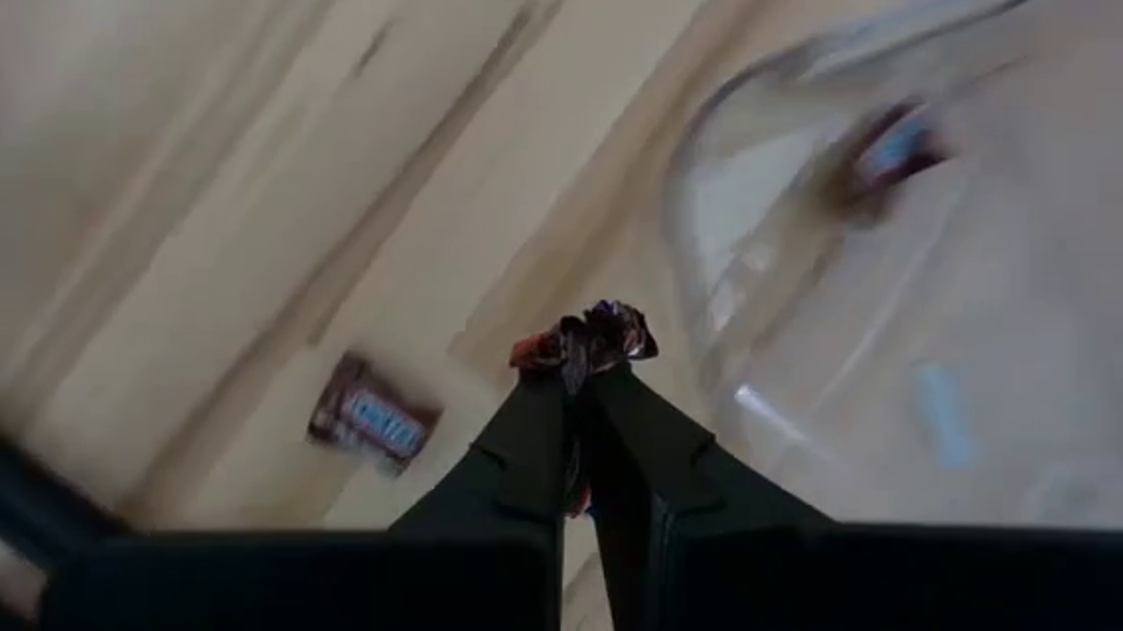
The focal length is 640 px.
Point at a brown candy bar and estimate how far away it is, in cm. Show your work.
Pixel: (368, 413)
Edge pixels: (322, 390), (423, 444)
Size in pixels = sqrt((423 - 322)^2 + (444 - 390)^2) = 115 px
True size: about 4.3 cm
Depth = focal length * true size / size in pixels = 640 * 4.3 / 115 = 23.9 cm
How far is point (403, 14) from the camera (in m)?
0.245
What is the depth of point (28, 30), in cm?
24.7
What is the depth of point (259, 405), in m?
0.249
